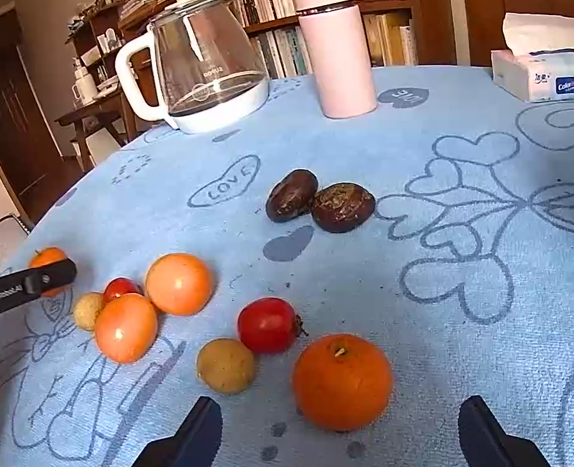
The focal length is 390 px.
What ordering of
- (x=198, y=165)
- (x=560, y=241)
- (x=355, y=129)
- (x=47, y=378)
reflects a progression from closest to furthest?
(x=560, y=241) < (x=47, y=378) < (x=355, y=129) < (x=198, y=165)

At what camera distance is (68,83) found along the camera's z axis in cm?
343.1

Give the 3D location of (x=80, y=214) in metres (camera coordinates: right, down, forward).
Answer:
(-0.243, -0.032, 0.406)

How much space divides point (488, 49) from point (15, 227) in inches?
94.56

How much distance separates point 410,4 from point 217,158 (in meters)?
0.840

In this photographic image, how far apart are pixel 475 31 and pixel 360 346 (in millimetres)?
1222

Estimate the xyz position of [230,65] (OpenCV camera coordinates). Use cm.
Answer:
(-8.1, -22.8, 48.3)

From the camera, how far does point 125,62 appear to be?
48.8cm

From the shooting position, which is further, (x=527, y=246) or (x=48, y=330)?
(x=48, y=330)

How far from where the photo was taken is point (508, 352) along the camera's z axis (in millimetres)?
142

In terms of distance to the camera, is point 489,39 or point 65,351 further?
point 489,39

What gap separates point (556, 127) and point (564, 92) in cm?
10.2

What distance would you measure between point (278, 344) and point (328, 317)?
0.106 ft

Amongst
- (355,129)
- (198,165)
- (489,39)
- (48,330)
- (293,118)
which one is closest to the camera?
(48,330)

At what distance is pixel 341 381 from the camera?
0.419ft

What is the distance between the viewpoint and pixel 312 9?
34.5 centimetres

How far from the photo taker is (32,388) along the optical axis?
0.207 metres

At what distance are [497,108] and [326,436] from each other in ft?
1.190

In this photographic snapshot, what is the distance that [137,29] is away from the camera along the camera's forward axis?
1786mm

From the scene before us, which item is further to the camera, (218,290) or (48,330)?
(48,330)

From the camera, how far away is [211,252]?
0.269 meters

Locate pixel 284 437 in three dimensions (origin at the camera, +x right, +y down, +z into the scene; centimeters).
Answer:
(-0.3, 8.3, 14.2)

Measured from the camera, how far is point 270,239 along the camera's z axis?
262 mm
